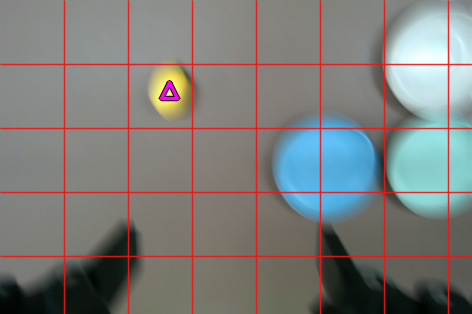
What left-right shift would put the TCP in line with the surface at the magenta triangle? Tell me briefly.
Close to 126 mm left.
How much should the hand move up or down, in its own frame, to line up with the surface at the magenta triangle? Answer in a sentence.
Nudge it 94 mm up.
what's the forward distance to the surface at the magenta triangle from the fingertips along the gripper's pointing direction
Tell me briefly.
Roughly 375 mm.
